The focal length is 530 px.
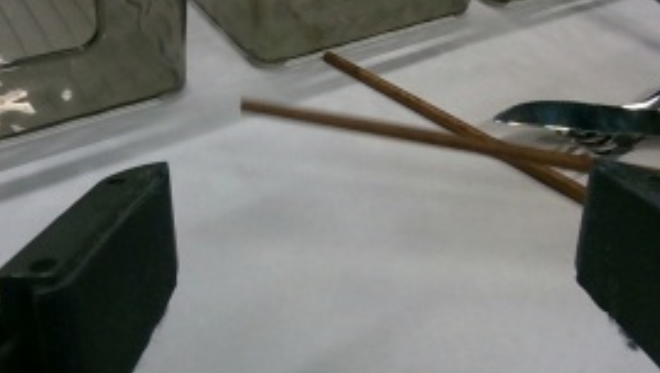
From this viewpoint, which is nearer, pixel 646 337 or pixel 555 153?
pixel 646 337

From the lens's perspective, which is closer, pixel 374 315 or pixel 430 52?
pixel 374 315

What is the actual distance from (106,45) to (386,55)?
0.448 feet

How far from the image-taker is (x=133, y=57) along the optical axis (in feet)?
0.622

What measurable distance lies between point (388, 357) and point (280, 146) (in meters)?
0.090

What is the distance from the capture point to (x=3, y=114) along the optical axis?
173 mm

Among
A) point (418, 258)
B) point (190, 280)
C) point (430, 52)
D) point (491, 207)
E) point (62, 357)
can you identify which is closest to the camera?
point (62, 357)

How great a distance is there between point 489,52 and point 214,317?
0.688 ft

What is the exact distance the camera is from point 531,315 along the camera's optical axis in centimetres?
17.3

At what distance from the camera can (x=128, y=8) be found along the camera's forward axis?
0.572ft

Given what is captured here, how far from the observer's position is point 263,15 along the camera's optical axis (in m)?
0.219

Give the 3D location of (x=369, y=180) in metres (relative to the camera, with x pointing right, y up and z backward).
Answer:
(0.015, 0.003, -0.202)

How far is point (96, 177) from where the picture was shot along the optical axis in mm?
180

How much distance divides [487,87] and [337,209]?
120 millimetres

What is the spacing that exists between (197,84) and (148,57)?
0.031 metres

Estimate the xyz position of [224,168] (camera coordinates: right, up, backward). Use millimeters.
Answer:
(-38, 7, -193)

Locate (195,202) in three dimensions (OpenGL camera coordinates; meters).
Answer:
(-0.045, -0.005, -0.180)

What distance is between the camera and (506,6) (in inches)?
12.97

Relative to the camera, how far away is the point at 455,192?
0.675 ft

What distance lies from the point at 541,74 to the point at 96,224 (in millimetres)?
259

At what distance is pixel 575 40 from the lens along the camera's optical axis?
31.5 cm

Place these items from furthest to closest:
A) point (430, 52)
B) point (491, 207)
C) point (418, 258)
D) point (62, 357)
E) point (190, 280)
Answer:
point (430, 52)
point (491, 207)
point (418, 258)
point (190, 280)
point (62, 357)

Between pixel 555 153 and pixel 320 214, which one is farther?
pixel 555 153
